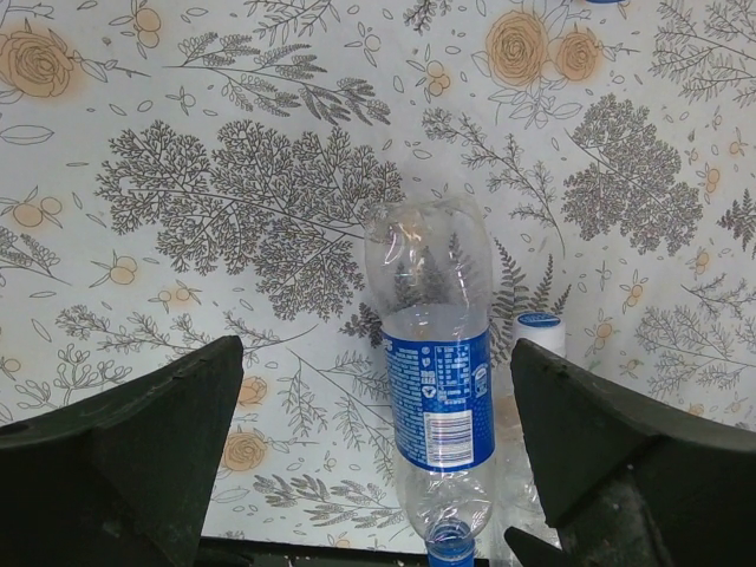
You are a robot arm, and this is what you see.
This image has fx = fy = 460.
Query: In which direction, rightward or leftward from the camera, would a sideways sweep of the blue-labelled bottle at (427, 248) bring it into contact with the white cap at (545, 330)?
Result: rightward
Query: Turned a quarter turn clockwise, would the white cap at (545, 330) sit above the blue-labelled bottle at (427, 248) in the picture?
Result: no
